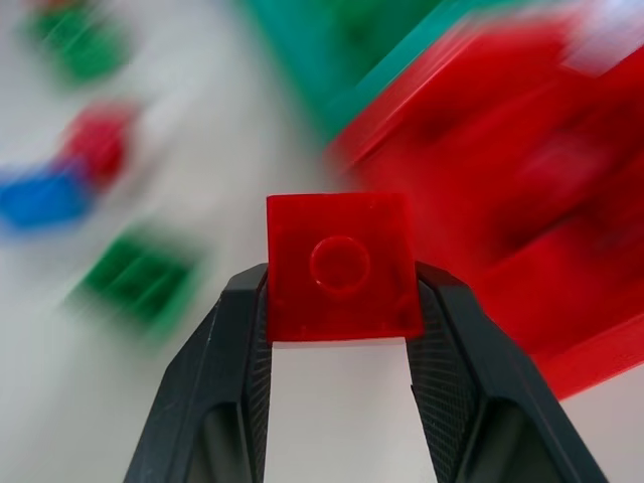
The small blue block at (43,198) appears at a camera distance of 7 in.
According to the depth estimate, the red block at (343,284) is 3 in from the camera.
